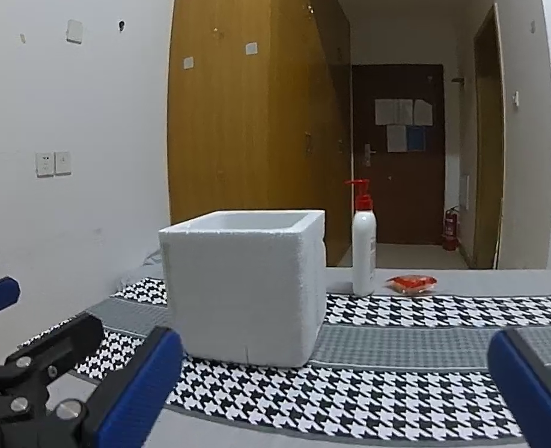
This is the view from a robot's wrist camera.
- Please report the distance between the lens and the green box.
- Not in this picture
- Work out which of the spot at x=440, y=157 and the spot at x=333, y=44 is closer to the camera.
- The spot at x=333, y=44
